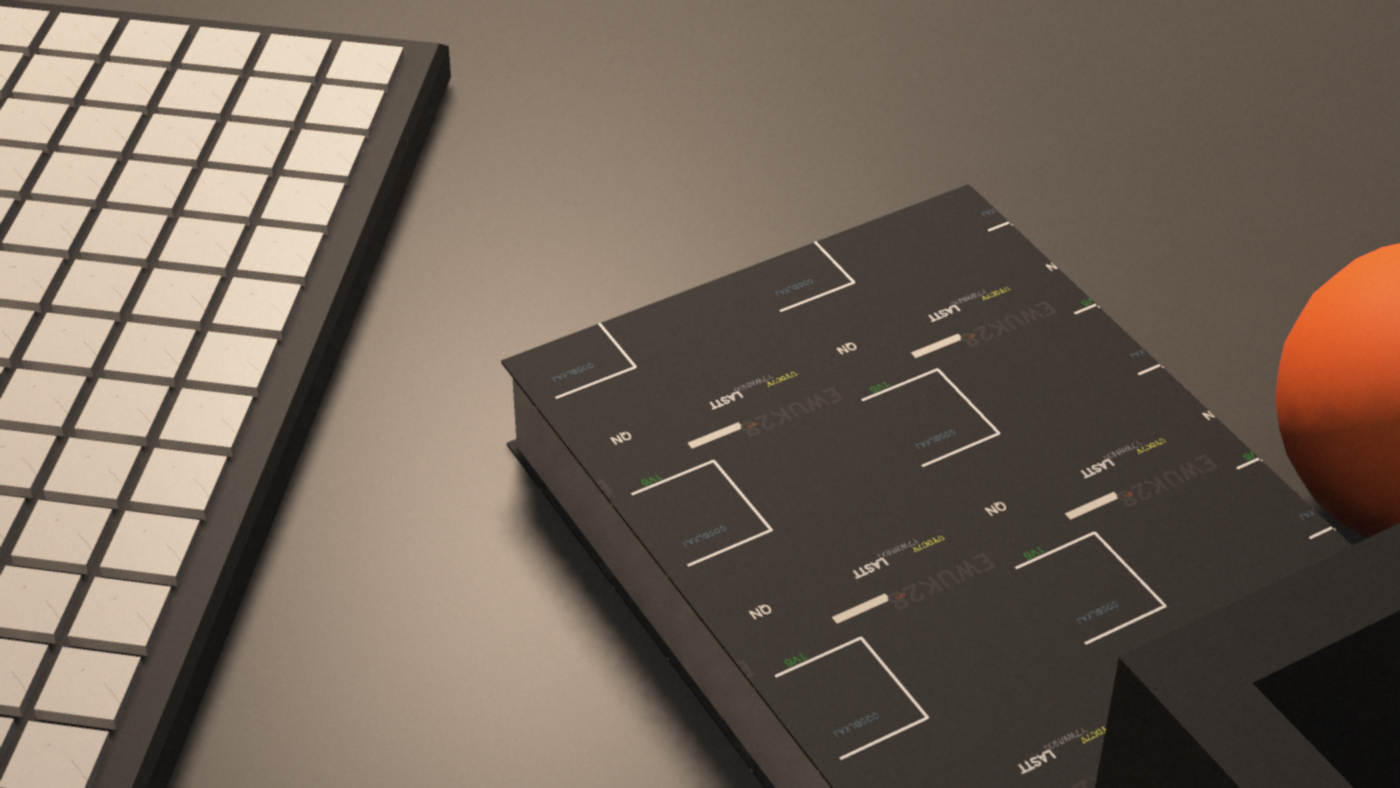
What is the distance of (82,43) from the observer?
64.3 cm

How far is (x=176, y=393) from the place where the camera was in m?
0.55

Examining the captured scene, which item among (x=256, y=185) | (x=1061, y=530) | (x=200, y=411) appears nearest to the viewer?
(x=1061, y=530)

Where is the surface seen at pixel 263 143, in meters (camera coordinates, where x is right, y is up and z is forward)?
(-0.107, 0.061, 0.612)

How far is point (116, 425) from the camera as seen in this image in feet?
1.77

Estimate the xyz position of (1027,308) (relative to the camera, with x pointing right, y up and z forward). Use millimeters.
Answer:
(73, 19, 555)

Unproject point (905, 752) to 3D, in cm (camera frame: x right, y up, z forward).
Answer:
(3.8, -6.7, 46.4)

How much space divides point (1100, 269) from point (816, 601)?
0.504ft

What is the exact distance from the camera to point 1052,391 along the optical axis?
1.757ft

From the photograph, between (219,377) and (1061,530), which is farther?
(219,377)

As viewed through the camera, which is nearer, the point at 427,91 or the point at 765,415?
the point at 765,415

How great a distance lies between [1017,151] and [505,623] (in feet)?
0.66

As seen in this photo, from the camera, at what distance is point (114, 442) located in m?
0.54

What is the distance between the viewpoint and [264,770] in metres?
0.49

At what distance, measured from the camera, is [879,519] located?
508 millimetres

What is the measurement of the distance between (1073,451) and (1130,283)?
0.09m

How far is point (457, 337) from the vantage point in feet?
1.92

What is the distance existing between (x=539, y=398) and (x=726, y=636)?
0.255ft

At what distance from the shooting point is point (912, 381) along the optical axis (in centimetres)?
53.8

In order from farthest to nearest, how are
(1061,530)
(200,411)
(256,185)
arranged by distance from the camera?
1. (256,185)
2. (200,411)
3. (1061,530)

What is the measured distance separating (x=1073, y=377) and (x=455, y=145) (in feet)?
0.61

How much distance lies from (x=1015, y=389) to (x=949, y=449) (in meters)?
0.02

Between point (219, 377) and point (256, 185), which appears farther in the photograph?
point (256, 185)
